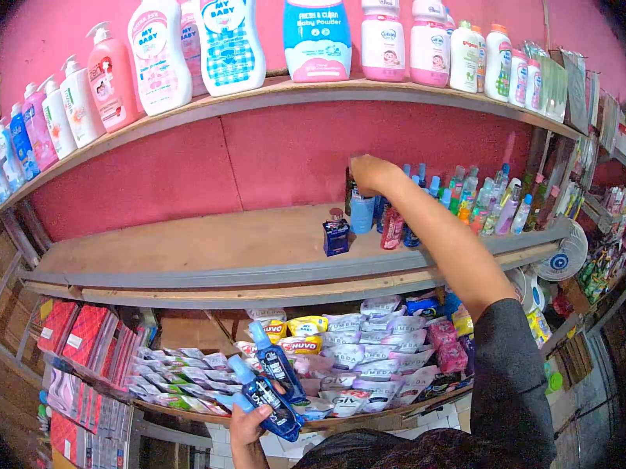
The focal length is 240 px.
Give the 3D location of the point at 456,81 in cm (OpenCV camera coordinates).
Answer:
(24.3, -25.7, 28.8)

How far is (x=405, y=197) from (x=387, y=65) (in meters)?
0.196

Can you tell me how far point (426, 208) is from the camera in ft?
1.018

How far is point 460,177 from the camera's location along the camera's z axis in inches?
22.18

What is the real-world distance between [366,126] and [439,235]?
38.1cm

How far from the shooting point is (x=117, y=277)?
371 mm

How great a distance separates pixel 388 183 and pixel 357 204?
0.604 feet

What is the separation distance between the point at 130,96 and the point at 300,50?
0.286 m

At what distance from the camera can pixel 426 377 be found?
516 millimetres

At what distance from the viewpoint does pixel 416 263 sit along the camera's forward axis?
1.333ft

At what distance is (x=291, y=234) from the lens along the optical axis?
549mm

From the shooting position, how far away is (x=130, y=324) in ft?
2.568

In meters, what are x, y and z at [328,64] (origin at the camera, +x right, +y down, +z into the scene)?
(0.022, -0.228, 0.262)

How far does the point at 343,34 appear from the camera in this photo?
0.770 feet

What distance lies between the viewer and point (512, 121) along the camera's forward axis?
0.509m

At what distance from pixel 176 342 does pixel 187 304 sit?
52.3 cm

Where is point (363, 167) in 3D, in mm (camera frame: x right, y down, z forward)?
(85, -112, 388)
